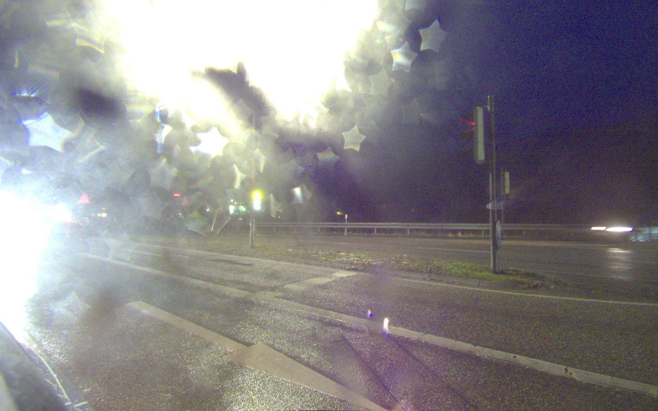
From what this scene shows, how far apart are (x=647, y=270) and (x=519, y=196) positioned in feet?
57.8

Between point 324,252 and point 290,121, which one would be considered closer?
point 290,121

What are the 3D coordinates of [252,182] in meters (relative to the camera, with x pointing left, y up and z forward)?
(2.59, 0.77, 12.33)

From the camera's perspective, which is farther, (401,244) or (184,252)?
(401,244)

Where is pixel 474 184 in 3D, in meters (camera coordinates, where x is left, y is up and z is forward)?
(-28.30, 3.65, 64.31)

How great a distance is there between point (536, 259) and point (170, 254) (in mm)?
11460

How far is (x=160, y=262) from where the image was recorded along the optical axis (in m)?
10.0

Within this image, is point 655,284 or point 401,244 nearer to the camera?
point 655,284

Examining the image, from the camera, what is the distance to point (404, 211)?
2653 cm

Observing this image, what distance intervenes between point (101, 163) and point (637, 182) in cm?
9824

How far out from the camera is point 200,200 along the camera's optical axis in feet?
108

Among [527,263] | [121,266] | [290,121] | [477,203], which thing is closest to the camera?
[290,121]

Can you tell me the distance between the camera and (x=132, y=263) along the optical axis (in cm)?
999

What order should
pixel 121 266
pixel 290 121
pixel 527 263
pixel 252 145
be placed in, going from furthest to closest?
pixel 252 145 → pixel 121 266 → pixel 527 263 → pixel 290 121

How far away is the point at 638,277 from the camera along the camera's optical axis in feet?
22.2

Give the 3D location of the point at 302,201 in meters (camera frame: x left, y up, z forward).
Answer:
(4.95, 0.60, 79.79)

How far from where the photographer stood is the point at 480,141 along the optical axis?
720 centimetres

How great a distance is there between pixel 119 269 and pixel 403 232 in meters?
18.1

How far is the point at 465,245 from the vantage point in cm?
1338

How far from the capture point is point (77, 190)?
83.7 feet

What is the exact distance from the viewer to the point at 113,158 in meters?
26.6

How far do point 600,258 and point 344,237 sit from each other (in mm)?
11888

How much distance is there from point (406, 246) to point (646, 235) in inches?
390
